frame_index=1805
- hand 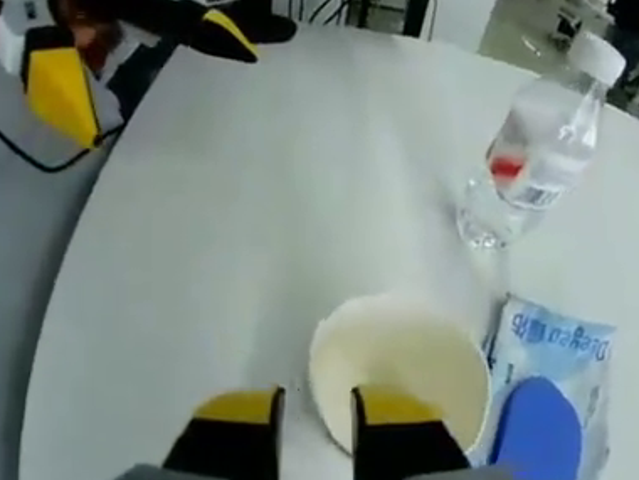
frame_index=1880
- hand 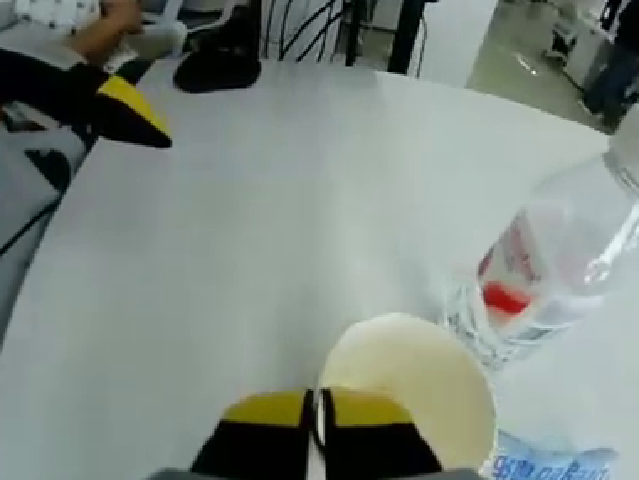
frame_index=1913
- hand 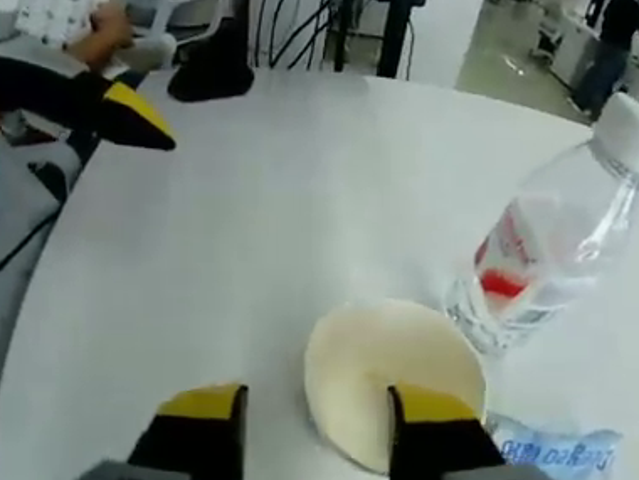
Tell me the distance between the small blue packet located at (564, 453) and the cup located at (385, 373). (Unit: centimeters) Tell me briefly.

Best guess: 14.9 cm.

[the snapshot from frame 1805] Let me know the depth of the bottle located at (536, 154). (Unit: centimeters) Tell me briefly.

The camera is 17.1 cm from the bottle located at (536, 154).

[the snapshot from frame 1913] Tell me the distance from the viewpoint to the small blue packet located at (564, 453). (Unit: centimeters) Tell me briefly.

Maybe 14.5 cm.

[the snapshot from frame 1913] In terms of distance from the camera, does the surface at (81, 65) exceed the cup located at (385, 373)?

Yes.

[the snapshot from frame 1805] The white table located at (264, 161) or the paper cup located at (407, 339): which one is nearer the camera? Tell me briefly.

Looks like the paper cup.

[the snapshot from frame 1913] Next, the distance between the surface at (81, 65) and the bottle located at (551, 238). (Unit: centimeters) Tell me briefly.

Looks like 24.4 cm.

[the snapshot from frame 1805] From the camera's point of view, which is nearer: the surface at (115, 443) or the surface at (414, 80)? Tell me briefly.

The surface at (115, 443), it seems.

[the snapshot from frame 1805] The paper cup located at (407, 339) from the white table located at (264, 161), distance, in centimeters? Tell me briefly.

Just about 19.4 cm.

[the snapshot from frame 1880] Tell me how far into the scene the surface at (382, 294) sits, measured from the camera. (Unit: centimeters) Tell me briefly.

Its depth is about 22.7 cm.

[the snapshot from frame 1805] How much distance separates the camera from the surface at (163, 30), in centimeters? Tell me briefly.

18.3 cm or so.

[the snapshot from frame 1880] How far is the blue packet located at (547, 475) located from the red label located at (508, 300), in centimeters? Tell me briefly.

Around 12.2 cm.

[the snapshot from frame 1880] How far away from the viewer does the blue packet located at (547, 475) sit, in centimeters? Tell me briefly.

About 14.0 cm.

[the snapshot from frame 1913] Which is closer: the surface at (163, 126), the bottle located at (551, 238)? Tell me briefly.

The bottle located at (551, 238) sits closer.

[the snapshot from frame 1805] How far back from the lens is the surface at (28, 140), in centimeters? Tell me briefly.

18.9 cm.

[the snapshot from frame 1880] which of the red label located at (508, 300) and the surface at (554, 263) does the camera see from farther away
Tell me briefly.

That's the red label located at (508, 300).

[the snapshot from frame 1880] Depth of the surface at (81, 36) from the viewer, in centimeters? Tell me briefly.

Close to 50.4 cm.

